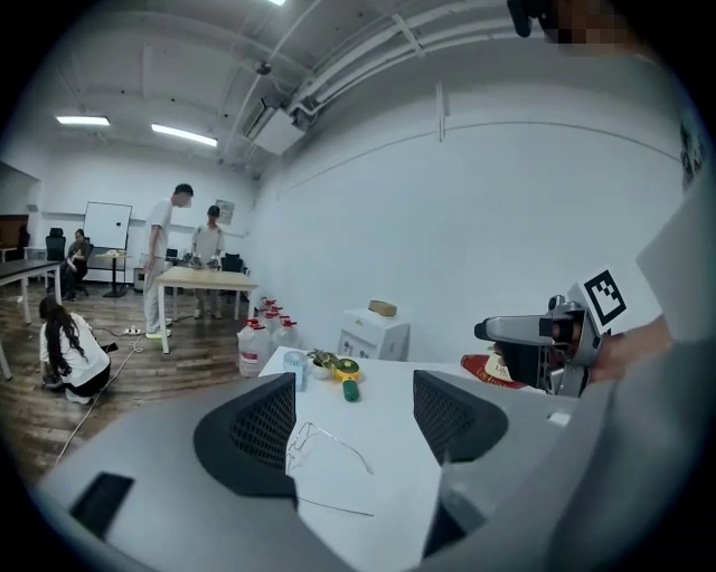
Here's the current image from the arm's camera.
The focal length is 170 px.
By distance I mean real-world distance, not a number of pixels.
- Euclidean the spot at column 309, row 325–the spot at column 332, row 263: 0.7 metres
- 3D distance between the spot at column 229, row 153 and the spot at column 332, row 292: 4.4 metres
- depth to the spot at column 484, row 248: 0.8 metres
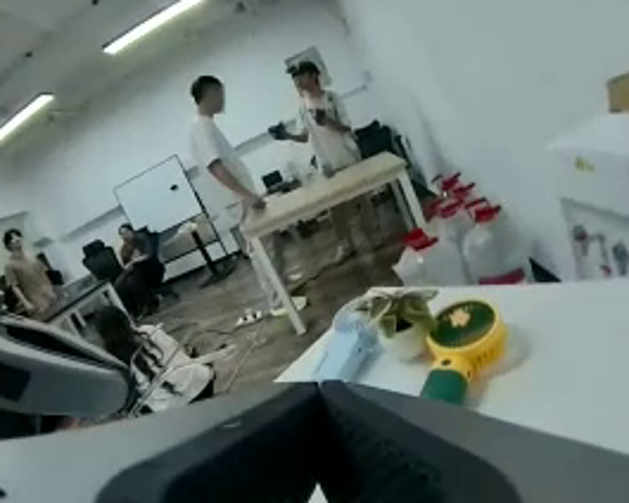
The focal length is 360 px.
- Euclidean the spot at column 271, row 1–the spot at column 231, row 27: 0.7 metres
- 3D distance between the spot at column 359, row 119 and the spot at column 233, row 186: 3.0 metres
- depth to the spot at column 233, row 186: 2.4 metres
